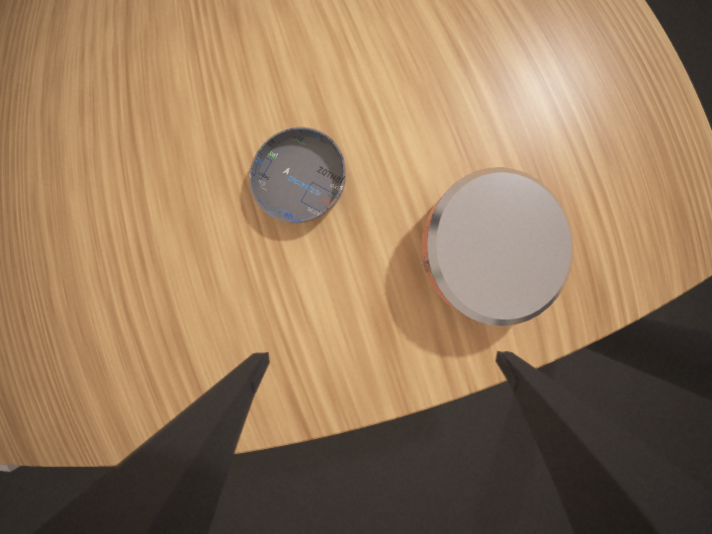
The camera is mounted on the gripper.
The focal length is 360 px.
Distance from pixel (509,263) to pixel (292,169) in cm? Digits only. 13.8
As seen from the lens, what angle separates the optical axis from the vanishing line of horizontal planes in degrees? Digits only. 86
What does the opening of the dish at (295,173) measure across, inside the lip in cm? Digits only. 5.6
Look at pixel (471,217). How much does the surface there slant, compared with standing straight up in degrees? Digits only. 90
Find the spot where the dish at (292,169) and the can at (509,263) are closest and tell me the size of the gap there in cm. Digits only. 5.1
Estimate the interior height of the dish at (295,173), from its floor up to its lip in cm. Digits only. 1.1
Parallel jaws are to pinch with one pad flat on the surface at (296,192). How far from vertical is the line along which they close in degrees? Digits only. 0
